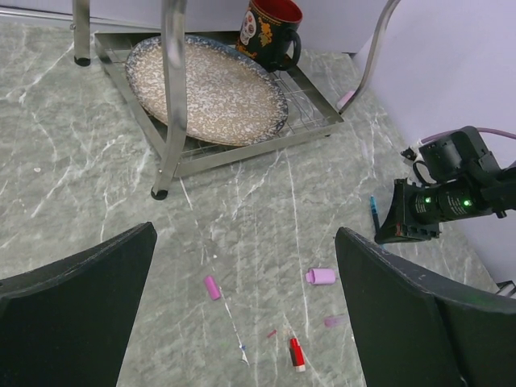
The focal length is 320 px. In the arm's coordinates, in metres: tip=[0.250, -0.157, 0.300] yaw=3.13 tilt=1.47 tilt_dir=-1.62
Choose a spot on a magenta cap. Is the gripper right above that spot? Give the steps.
Magenta cap: pixel (316, 276)
Spot straight below the gripper: (151, 330)
Offset right in the image ~ 0.223 m
Offset up in the image ~ 0.095 m
Image right, in the arm's axes = (cos(yaw), sin(yaw)) = (cos(3.13), sin(3.13)) = (-1.000, 0.012)
Image up, in the arm's axes = (-sin(yaw), cos(yaw)) = (-0.012, -1.000)
Move = offset right * image right + offset up * image up = 0.223 * (-1.000, 0.012) + 0.095 * (-0.012, -1.000) = (-0.224, -0.092) m
New position = tip + move = (0.250, -0.157) + (-0.224, -0.092) = (0.026, -0.249) m
Distance to move = sqrt((-0.224)**2 + (-0.092)**2) = 0.242 m
Lined up (within 0.02 m)? 0.242 >= 0.02, so no
